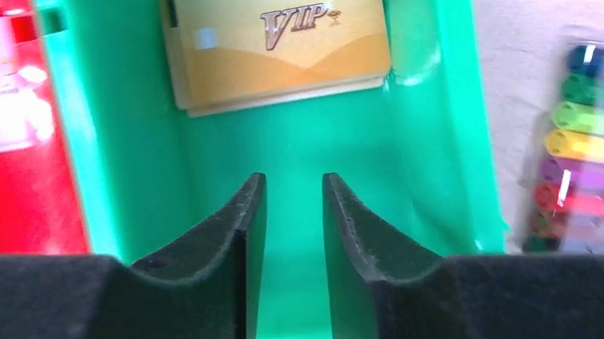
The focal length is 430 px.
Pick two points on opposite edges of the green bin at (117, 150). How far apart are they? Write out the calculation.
Real size ≈ 11.9 cm
Opposite edges: (69, 140), (481, 86)
Apparent size = √((481 - 69)² + (140 - 86)²) = 416 px
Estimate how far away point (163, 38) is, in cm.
18.2
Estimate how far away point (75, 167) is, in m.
0.128
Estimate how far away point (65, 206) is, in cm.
20.0
